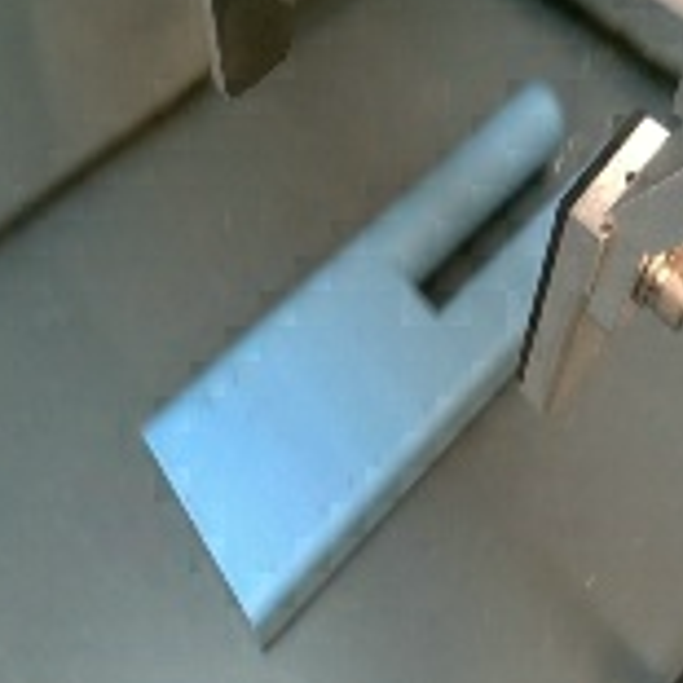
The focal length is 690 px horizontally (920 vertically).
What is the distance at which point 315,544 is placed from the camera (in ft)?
0.530

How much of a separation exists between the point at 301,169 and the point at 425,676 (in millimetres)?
131

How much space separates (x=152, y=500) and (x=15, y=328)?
0.066 m

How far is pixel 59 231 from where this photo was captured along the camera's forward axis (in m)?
0.229

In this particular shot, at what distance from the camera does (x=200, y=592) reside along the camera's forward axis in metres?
0.177

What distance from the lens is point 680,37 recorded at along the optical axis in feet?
0.783

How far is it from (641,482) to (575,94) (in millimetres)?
116

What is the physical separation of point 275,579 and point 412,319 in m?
0.063

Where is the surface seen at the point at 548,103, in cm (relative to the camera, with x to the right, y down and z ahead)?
(6.7, -5.8, 22.0)

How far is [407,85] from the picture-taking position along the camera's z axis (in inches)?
10.00

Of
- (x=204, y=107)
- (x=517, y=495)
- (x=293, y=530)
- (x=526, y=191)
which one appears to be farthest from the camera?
(x=204, y=107)

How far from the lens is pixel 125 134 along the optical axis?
0.239 m

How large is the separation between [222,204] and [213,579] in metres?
0.097

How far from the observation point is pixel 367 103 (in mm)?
250

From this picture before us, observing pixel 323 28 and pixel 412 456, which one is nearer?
pixel 412 456

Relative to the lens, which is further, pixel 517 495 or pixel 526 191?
pixel 526 191

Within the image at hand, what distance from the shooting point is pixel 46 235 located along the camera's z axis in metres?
0.228

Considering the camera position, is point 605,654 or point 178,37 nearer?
point 605,654

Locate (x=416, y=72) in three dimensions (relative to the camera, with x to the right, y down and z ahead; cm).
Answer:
(2.8, -7.6, 25.6)

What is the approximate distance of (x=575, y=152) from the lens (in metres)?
0.237

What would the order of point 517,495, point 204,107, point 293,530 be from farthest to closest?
point 204,107 > point 517,495 > point 293,530

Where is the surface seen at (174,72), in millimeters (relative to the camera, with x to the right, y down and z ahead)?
(-59, -72, 243)
